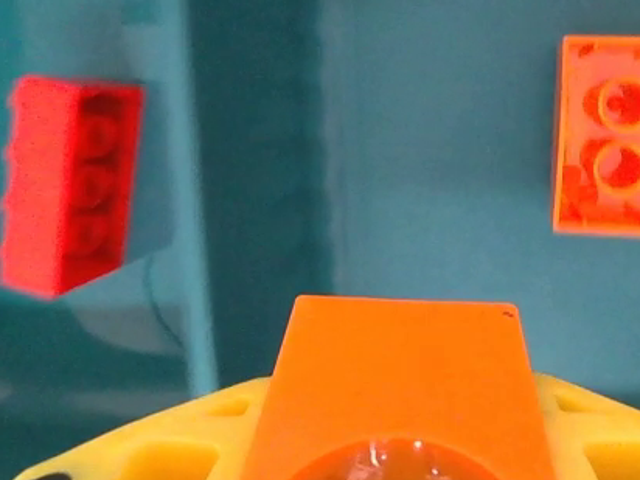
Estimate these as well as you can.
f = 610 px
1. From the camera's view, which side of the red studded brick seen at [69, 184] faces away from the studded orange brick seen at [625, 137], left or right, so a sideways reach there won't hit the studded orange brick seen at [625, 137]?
left
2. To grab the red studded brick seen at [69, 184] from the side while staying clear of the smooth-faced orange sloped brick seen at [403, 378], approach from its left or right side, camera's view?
left
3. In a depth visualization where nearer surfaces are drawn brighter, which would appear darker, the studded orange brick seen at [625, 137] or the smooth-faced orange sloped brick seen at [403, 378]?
the studded orange brick
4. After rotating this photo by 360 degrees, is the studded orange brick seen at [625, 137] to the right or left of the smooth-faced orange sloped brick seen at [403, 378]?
right
